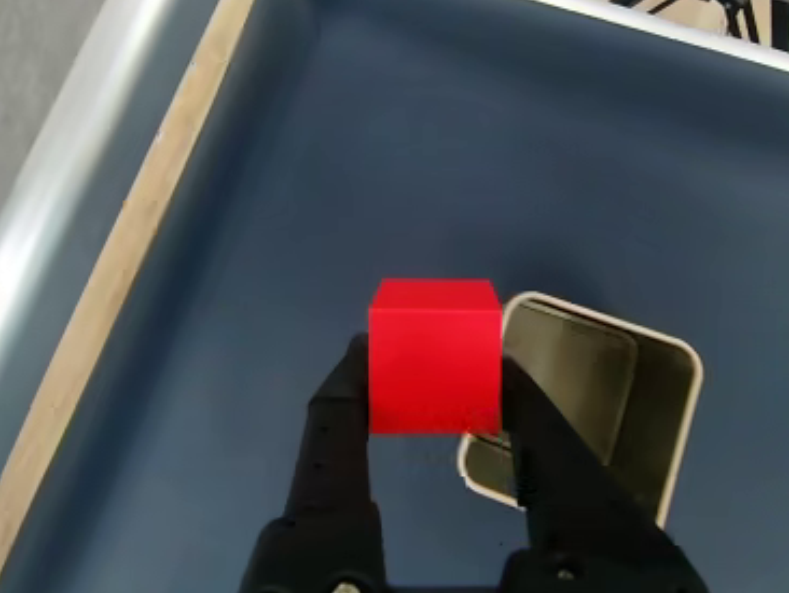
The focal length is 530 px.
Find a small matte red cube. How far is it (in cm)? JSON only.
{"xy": [417, 374], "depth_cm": 12.7}
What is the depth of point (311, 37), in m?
0.283
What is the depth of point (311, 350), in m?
0.274
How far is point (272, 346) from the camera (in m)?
0.275
